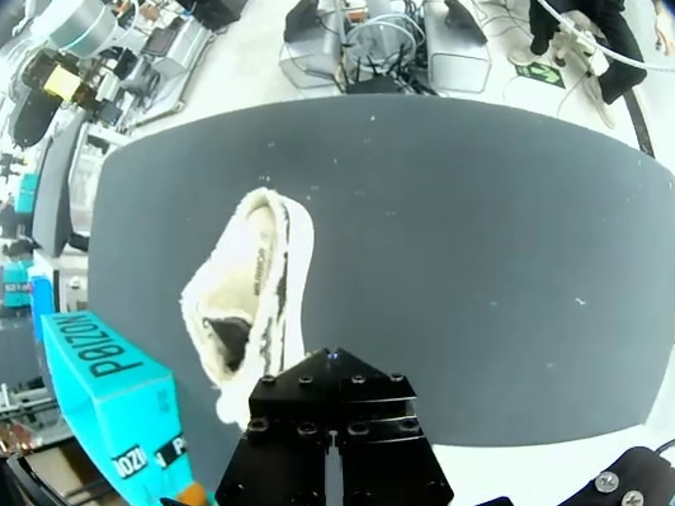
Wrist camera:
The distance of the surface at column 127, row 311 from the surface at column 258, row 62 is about 59.5 inches.
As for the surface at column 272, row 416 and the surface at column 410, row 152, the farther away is the surface at column 410, row 152.
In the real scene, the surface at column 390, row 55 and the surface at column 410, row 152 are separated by 36.5 inches, point to point.
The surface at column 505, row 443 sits 7.9 inches from the camera.
